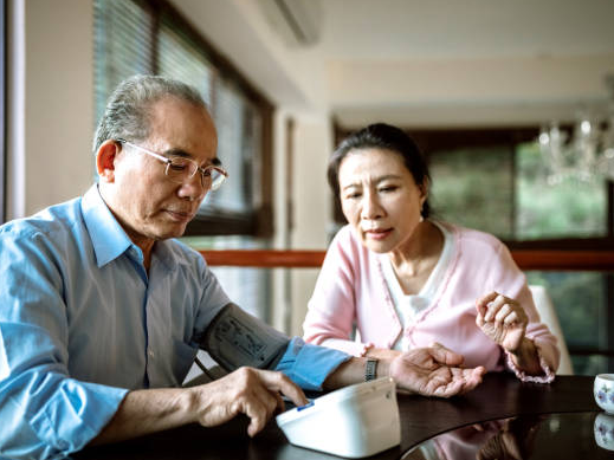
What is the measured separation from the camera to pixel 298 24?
4157 millimetres

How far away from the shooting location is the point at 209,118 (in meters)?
1.10

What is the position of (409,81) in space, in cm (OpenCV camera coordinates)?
(107, -154, 646)

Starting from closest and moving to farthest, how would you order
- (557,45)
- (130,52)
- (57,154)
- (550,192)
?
(57,154), (130,52), (557,45), (550,192)

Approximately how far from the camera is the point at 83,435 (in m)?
0.80

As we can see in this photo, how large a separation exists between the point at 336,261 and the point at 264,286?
13.4 ft

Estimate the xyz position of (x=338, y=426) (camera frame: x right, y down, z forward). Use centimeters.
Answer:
(4, 25, 80)

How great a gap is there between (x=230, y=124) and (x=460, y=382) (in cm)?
380

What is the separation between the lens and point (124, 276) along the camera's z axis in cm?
107

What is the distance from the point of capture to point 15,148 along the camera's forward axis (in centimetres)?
188

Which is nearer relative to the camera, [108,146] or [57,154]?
[108,146]

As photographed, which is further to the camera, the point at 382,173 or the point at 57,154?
the point at 57,154

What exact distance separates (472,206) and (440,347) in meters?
6.21

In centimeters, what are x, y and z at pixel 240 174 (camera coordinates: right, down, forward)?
(-53, -45, 499)

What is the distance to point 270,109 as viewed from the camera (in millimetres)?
5799

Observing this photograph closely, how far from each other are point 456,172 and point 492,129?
0.64m

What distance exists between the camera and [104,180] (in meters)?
1.09

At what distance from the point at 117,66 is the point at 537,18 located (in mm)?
3799

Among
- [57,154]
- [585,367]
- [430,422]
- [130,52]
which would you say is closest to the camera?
[430,422]

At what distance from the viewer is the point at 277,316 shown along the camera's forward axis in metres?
6.04

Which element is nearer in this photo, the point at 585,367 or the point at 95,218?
the point at 95,218

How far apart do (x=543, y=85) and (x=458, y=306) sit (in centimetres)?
543

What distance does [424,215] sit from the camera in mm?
1720
